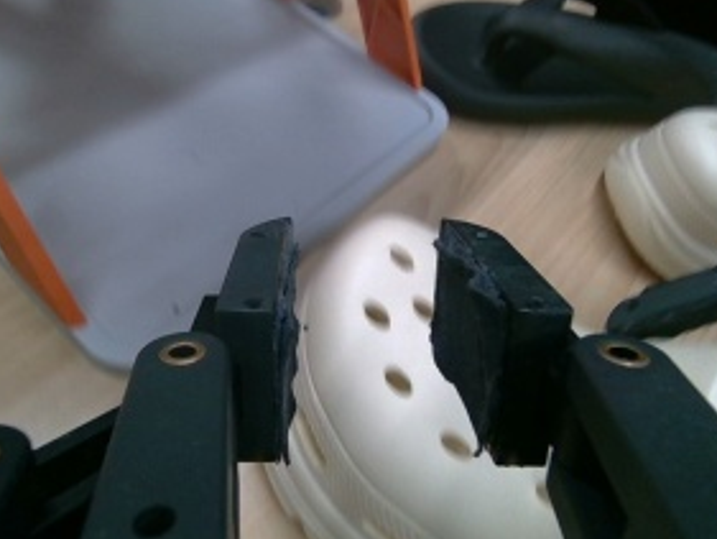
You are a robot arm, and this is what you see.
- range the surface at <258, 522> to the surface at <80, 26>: 27 cm
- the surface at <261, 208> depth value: 26 cm
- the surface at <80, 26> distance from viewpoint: 29 cm
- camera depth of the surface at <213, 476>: 5 cm
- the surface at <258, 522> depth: 19 cm
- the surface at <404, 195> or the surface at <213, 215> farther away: the surface at <404, 195>
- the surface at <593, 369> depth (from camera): 7 cm
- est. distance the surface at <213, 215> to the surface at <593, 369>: 21 cm
